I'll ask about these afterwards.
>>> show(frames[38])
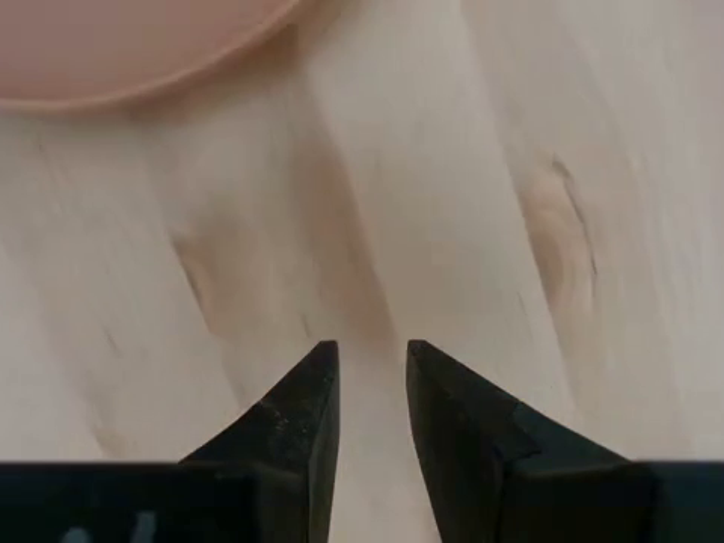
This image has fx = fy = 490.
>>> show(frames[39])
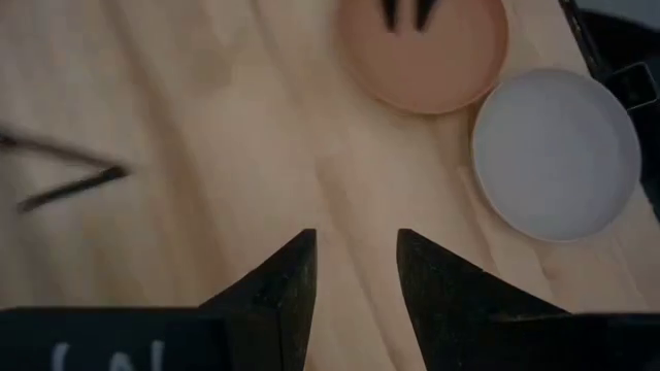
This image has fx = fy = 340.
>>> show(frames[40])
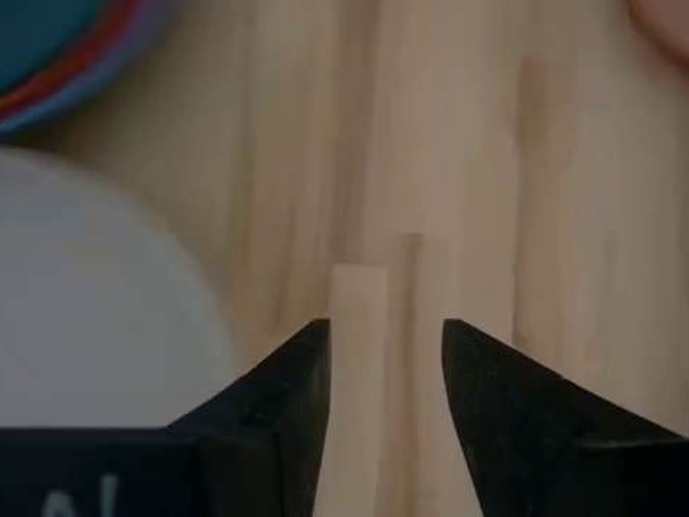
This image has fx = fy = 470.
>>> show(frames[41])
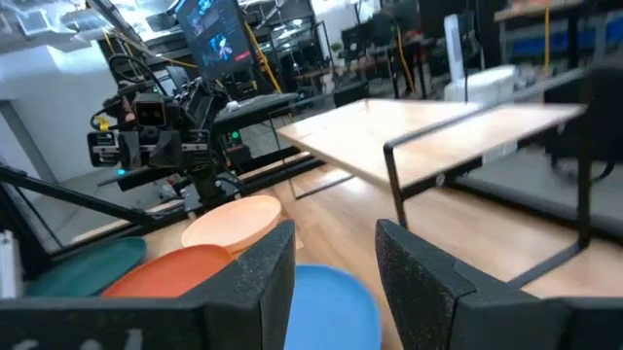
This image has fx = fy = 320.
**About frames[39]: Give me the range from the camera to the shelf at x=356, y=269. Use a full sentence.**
Along the camera's viewing axis, the shelf at x=356, y=269 is 334 mm out.

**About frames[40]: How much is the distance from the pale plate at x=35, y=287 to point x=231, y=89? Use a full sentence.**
The 3D distance between the pale plate at x=35, y=287 and point x=231, y=89 comes to 189 mm.

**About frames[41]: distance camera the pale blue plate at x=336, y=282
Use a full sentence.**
The camera sees the pale blue plate at x=336, y=282 at a depth of 340 mm.

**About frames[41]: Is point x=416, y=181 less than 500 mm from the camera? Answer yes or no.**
Yes

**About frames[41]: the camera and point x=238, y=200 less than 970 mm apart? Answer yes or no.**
Yes

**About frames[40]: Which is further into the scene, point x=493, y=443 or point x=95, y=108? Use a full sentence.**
Of point x=493, y=443 and point x=95, y=108, the one sitting further away is point x=95, y=108.

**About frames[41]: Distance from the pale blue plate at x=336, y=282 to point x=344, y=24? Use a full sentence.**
The estimated distance from the pale blue plate at x=336, y=282 to point x=344, y=24 is 4042 mm.

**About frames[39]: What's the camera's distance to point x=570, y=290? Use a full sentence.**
The estimated depth of point x=570, y=290 from the camera is 357 mm.

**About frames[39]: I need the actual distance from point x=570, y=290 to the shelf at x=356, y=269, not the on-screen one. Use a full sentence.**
In the real scene, point x=570, y=290 and the shelf at x=356, y=269 are separated by 237 mm, point to point.

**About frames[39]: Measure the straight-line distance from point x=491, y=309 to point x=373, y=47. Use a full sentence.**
The distance separating point x=491, y=309 and point x=373, y=47 is roughly 354 mm.

